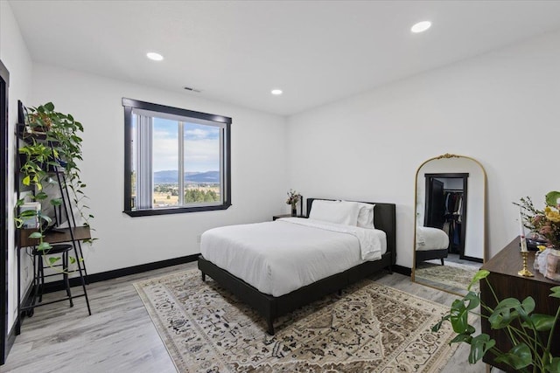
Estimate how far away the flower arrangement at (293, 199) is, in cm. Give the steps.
Edge pixels: (296, 190), (289, 205)
Real span: about 31.5 cm
Span in the image = sqrt((296 - 289)^2 + (205 - 190)^2) = 17 px
Focal length: about 250 px
Depth = focal length * real span / span in the image = 250 * 31.5 / 17 = 463.2 cm
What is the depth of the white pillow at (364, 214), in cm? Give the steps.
Edge pixels: (366, 203), (366, 228)
Real span: about 36.9 cm
Span in the image = 228 - 203 = 25 px
Depth = focal length * real span / span in the image = 250 * 36.9 / 25 = 369.0 cm
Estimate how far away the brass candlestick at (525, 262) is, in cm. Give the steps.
Edge pixels: (521, 251), (527, 277)
Real span: about 16.5 cm
Span in the image = sqrt((527 - 521)^2 + (277 - 251)^2) = 27 px
Depth = focal length * real span / span in the image = 250 * 16.5 / 27 = 152.8 cm
